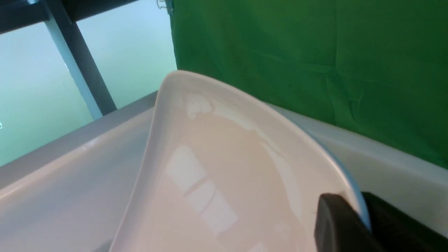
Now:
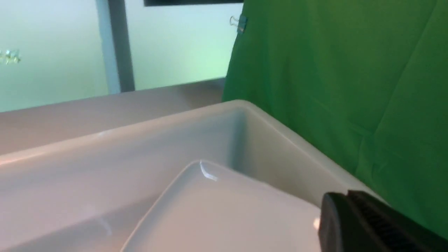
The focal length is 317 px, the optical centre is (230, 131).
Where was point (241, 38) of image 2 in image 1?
[175, 18]
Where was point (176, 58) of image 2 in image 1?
[151, 73]
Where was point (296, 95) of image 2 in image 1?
[246, 57]
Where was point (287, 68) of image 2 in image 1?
[227, 32]
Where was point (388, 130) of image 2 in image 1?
[349, 56]
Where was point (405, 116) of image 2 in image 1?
[360, 31]
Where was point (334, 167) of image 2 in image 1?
[309, 121]
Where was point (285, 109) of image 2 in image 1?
[241, 77]
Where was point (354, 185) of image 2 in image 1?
[335, 134]
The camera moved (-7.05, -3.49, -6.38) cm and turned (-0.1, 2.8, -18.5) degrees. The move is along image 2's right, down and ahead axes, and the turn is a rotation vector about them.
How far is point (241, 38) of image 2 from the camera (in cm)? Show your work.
Match in image 1: (175, 18)
Lens distortion: small
With the camera's turn undone = (175, 18) rotated by (0.1, -2.8, 18.5) degrees = (198, 2)
Parallax in x = 198 - 241 = -43 px
Pixels from centre = 198 - 230 = -32 px
Depth = (focal length * move right - pixels from centre * move ahead) / parallax = (317 * (-7.05) - (-32) * (-6.38)) / (-43) = (-2234.85 - 204.16) / (-43) = -2439.01 / (-43) = 56.7 cm
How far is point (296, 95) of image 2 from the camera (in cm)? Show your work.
Match in image 1: (246, 57)
Lens distortion: small
With the camera's turn undone = (246, 57) rotated by (0.1, -2.8, 18.5) degrees = (253, 63)
Parallax in x = 253 - 296 = -43 px
Pixels from centre = 253 - 230 = 23 px
Depth = (focal length * move right - pixels from centre * move ahead) / parallax = (317 * (-7.05) - 23 * (-6.38)) / (-43) = (-2234.85 - (-146.74)) / (-43) = -2088.11 / (-43) = 48.6 cm
